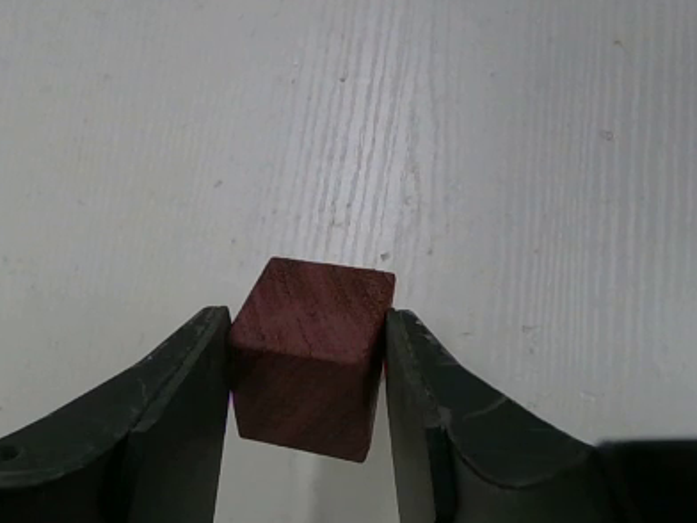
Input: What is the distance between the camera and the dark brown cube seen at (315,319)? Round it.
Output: 14 centimetres.
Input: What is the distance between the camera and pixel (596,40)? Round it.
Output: 23 centimetres.
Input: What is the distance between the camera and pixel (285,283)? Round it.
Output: 15 centimetres.
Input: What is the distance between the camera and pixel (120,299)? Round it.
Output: 24 centimetres.
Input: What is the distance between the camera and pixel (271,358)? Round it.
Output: 14 centimetres.
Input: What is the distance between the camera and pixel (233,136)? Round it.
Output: 24 centimetres.
